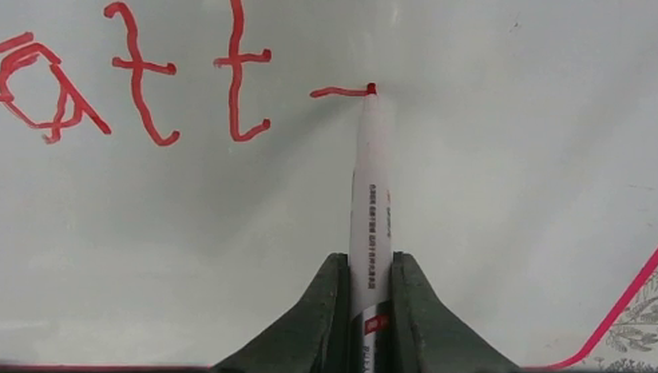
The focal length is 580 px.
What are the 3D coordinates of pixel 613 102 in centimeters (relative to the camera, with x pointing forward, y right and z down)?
(18.6, 9.5, -2.8)

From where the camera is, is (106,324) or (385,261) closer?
(385,261)

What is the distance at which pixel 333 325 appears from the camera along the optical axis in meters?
0.096

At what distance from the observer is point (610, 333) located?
1.174ft

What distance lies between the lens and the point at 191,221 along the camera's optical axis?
0.727 feet

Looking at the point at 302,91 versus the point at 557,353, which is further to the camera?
the point at 557,353

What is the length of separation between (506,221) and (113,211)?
0.490 ft

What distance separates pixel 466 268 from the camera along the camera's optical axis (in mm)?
246

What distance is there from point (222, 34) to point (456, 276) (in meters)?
0.145

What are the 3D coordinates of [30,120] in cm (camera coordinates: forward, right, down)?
(18.8, -9.3, -2.0)

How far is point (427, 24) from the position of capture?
166 millimetres

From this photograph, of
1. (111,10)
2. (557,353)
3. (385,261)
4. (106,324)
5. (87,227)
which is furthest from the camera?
(557,353)

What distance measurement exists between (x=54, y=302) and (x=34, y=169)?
0.265ft

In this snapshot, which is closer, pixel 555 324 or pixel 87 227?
pixel 87 227

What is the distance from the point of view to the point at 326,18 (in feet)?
0.538

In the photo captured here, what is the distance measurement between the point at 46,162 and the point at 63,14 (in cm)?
5.9

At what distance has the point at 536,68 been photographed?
0.578 ft

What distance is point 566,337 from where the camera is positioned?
0.290m

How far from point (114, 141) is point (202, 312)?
0.102 metres

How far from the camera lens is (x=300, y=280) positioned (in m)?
0.249

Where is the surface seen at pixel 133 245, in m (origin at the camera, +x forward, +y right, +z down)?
(0.231, -0.076, 0.023)

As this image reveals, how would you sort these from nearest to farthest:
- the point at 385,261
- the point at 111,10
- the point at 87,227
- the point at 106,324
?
1. the point at 385,261
2. the point at 111,10
3. the point at 87,227
4. the point at 106,324
